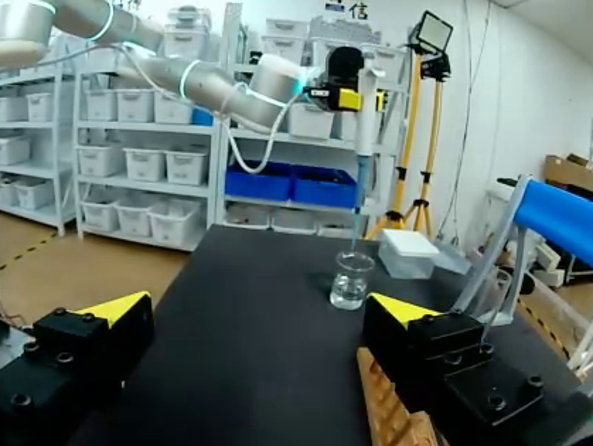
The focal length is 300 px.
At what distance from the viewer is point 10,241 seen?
63.80 inches

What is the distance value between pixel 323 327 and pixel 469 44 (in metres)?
2.846

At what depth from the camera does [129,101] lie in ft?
5.514

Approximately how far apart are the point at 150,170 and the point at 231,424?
1975 millimetres

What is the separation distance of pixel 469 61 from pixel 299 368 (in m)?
2.857

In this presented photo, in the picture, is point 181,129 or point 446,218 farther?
point 446,218

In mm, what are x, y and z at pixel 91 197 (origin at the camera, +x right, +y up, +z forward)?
(-1721, 181, 2087)

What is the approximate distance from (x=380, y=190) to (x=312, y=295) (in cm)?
197.6

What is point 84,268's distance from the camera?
5.398 feet

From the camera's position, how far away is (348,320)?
1.514 ft

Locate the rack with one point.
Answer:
[409, 439]

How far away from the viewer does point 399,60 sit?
1.647 m

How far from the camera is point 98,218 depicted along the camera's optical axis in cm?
191.2

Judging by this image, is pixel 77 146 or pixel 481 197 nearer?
pixel 77 146

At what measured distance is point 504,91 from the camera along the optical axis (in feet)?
7.158

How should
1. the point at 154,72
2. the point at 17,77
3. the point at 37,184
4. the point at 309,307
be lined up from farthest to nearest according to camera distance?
the point at 37,184 → the point at 17,77 → the point at 154,72 → the point at 309,307

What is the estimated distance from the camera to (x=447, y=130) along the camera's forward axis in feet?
7.523

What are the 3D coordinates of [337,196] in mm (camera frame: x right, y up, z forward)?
(262, 168, 1886)
